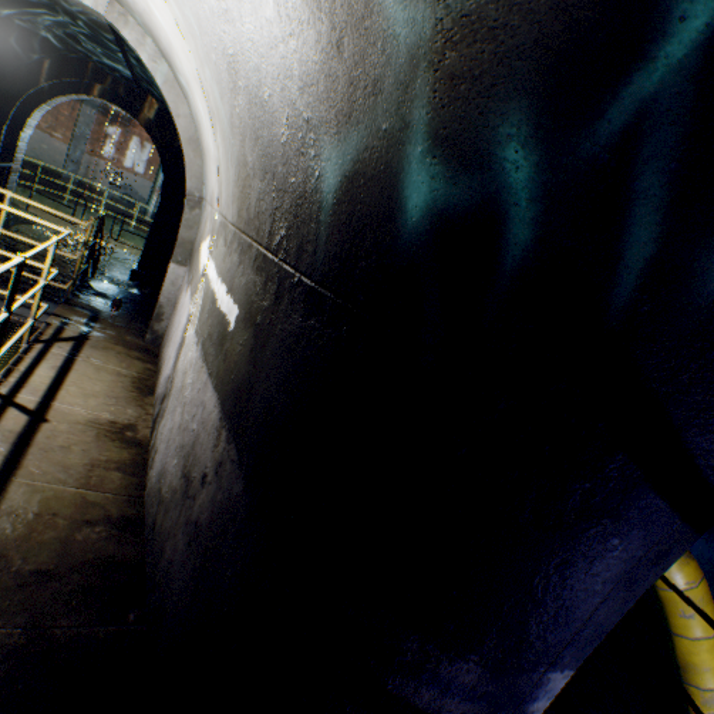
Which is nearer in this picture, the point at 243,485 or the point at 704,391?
the point at 704,391

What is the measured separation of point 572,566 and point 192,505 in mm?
1919

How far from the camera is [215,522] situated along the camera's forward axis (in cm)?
219

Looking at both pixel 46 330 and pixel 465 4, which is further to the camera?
pixel 46 330

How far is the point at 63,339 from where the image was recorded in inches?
223

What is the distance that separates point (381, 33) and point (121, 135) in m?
27.9

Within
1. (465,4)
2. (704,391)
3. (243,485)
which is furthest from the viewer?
(243,485)

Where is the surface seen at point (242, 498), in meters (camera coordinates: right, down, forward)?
(-0.52, 0.64, 2.02)

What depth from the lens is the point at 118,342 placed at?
20.8 ft

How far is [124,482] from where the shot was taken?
12.0ft

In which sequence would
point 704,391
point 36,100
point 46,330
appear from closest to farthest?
point 704,391 → point 46,330 → point 36,100

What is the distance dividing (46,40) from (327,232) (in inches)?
474

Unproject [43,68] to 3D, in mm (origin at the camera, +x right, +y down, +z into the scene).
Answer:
(-7132, -6493, 10736)

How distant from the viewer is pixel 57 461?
355cm

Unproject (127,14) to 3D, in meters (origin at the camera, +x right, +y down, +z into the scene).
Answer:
(-2.66, -3.93, 5.51)

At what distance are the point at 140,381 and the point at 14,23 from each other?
9.24 m

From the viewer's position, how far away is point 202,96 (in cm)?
405

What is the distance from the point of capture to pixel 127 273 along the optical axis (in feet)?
44.9

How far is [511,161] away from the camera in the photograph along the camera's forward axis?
1167 mm

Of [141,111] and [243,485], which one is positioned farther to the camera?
[141,111]

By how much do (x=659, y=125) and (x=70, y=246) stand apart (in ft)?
54.8

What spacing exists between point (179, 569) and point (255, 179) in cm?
213

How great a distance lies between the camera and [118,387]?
5122mm
